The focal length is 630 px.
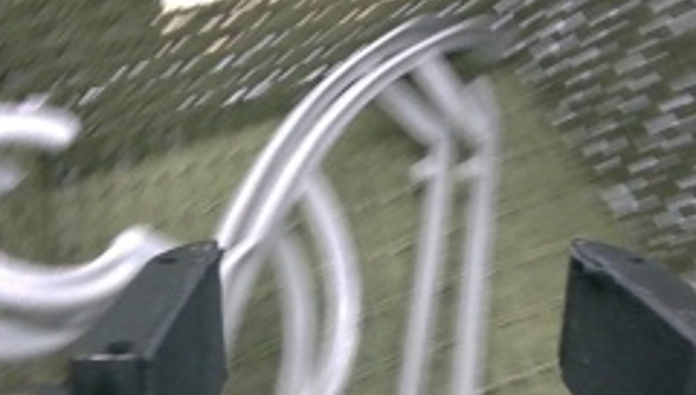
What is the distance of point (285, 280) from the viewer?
0.27 meters

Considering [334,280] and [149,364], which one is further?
[334,280]

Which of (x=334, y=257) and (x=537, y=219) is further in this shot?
(x=537, y=219)

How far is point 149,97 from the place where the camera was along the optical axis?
0.31 metres

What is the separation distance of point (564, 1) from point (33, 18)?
226 mm

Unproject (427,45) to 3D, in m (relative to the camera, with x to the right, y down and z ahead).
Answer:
(0.039, -0.074, 0.313)

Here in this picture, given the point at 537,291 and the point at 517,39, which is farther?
the point at 517,39

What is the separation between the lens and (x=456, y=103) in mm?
314

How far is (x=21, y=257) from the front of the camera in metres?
0.24

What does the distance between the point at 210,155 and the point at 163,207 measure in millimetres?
36

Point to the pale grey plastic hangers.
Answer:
(311, 257)

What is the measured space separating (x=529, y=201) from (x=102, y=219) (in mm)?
202

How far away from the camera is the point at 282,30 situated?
12.33 inches

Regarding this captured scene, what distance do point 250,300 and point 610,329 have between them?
0.658 feet

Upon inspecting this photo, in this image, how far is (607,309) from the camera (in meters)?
0.09

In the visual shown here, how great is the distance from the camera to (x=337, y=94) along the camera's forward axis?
291 mm

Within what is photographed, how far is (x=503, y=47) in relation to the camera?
13.57 inches

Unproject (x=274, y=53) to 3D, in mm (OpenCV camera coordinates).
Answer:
(-37, -72, 321)
